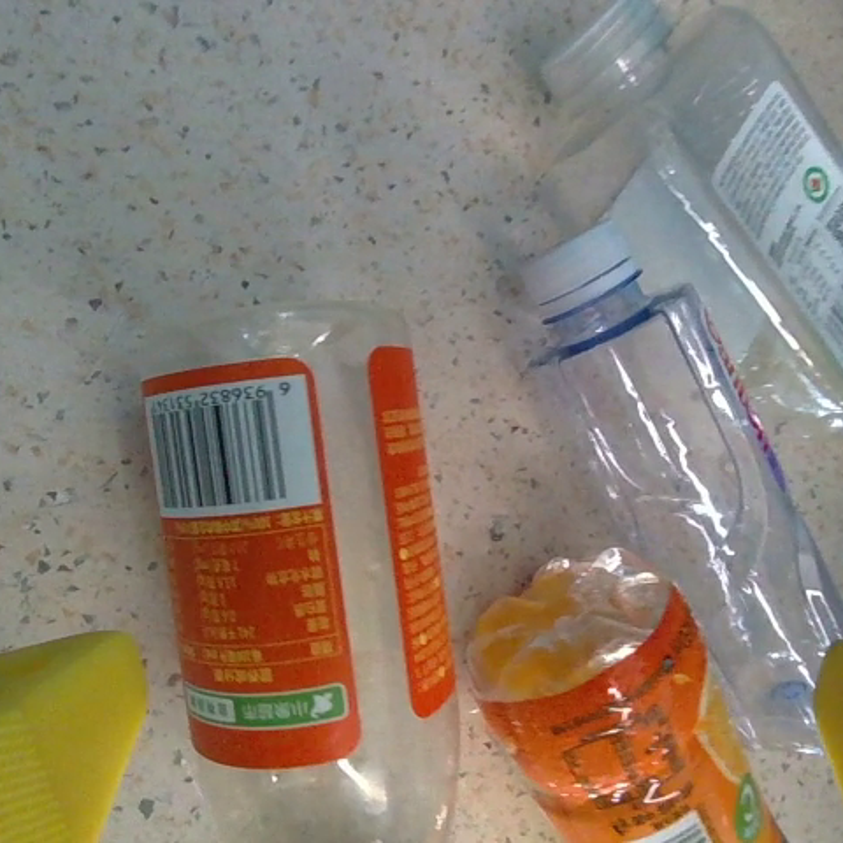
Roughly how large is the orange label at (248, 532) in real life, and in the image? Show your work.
Physical span ≈ 7.6 cm
Edges: (225, 366), (281, 766)
Apparent span = √((281 − 225)² + (766 − 366)²) = 404 px
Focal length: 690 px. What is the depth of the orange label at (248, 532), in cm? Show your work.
Distance = focal length × physical span / apparent span = 690 × 7.6 / 404 = 13.0 cm
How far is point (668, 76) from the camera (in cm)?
20.9
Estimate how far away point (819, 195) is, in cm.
23.5
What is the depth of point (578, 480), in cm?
23.4
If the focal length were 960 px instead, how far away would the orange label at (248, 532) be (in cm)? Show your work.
Distance = focal length × physical span / apparent span = 960 × 7.6 / 404 = 18.1 cm
